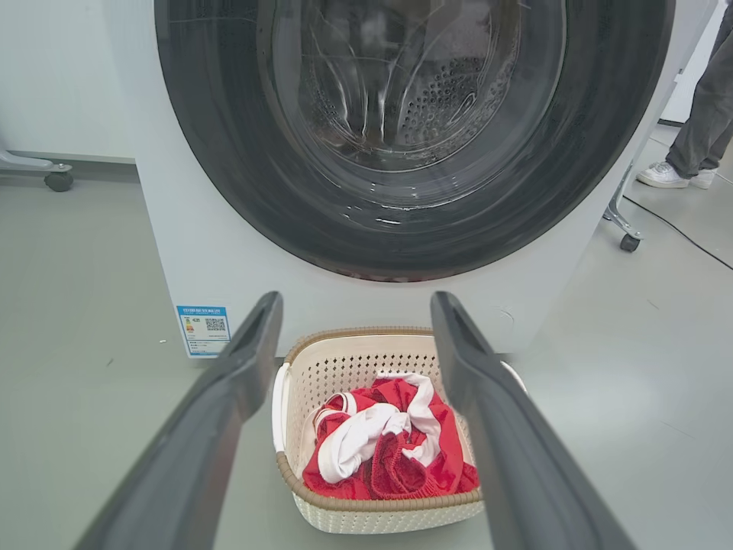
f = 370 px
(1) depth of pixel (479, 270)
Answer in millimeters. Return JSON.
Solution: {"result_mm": 545}
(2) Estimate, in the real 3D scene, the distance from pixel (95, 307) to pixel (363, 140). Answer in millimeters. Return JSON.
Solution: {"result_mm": 600}
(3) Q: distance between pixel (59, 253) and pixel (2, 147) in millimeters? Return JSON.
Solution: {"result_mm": 538}
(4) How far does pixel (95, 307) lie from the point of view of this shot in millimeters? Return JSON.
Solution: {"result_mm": 677}
